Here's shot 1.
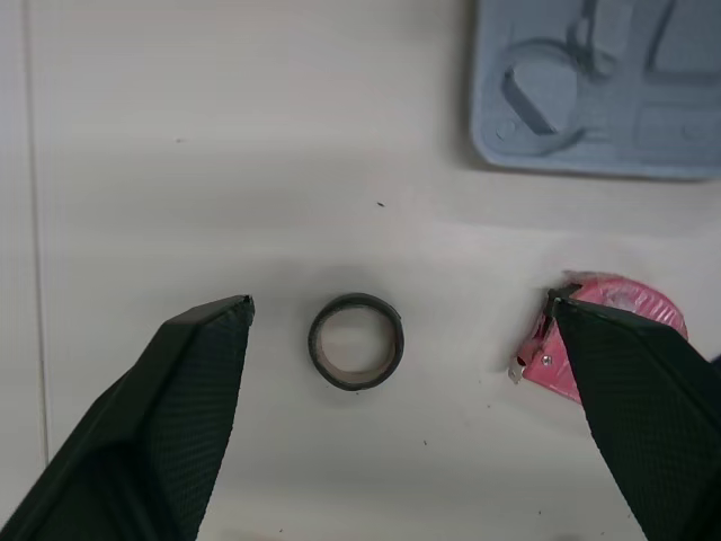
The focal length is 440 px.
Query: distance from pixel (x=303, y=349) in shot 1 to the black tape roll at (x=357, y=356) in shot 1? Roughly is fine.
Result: About 23 mm.
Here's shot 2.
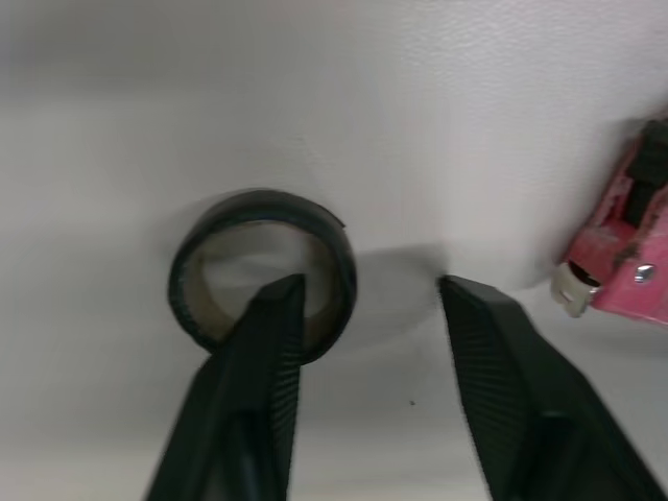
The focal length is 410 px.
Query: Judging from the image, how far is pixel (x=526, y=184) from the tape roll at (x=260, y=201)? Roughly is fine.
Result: Just about 56 mm.
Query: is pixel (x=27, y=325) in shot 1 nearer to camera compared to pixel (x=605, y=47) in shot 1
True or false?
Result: False.
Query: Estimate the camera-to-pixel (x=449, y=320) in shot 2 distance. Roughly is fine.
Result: Estimated at 88 mm.
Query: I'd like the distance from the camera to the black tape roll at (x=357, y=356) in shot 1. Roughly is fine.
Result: Looks like 188 mm.
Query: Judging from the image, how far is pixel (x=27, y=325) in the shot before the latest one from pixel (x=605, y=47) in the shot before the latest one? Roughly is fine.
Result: My estimate is 266 mm.
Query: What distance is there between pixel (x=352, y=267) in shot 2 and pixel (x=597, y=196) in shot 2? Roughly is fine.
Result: About 57 mm.
